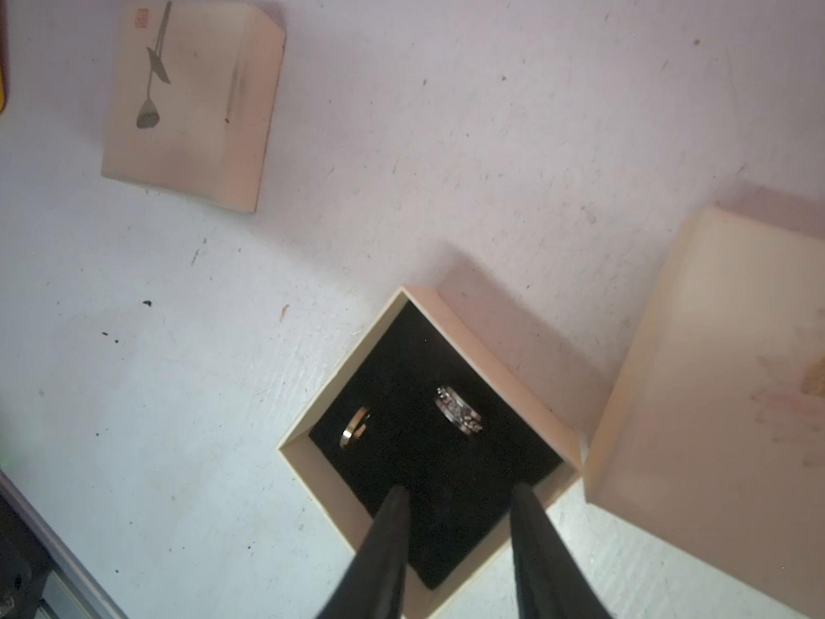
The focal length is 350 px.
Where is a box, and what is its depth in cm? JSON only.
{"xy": [197, 52], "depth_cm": 17.2}
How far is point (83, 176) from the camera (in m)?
0.225
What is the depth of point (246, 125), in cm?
17.8
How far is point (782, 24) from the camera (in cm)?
12.4
